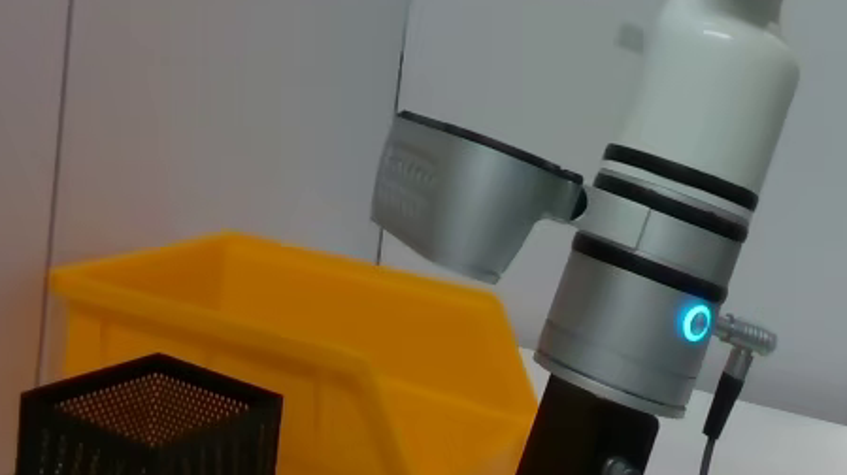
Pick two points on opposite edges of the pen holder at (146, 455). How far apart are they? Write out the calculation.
Physical span ≈ 9.6 cm
Edges: (17, 451), (278, 451)
Span in pixels = 278 − 17 = 261 px
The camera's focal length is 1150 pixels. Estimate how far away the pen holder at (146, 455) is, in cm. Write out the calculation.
Distance = focal length × physical span / span in pixels = 1150 × 9.6 / 261 = 42.3 cm
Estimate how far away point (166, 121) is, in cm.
68.1
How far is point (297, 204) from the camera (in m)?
0.852
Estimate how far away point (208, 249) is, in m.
0.662
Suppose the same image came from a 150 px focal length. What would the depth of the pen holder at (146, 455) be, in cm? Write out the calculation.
Distance = focal length × physical span / span in pixels = 150 × 9.6 / 261 = 5.5 cm
